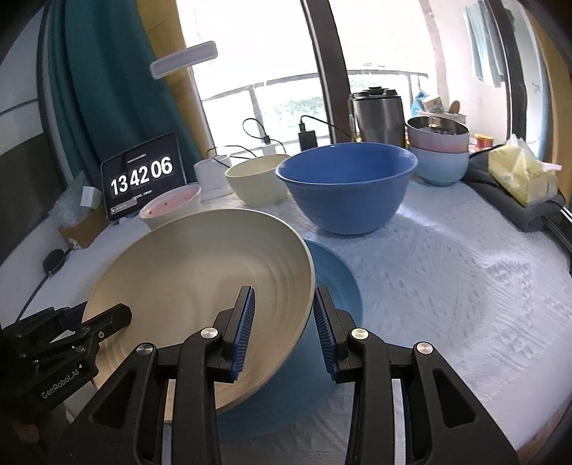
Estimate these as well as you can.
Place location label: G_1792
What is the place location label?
The place location label is G_1792.

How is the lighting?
Bright, with overexposed windows

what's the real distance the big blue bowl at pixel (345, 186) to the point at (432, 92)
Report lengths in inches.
90.8 in

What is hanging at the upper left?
It is a teal curtain.

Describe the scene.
A black gripper is at a large, tilted cream dish on a pale speckled surface, with a blue dish behind it. Further back are several bowls, a metal container and a digital clock display. Bright windows and a teal curtain are in the background.

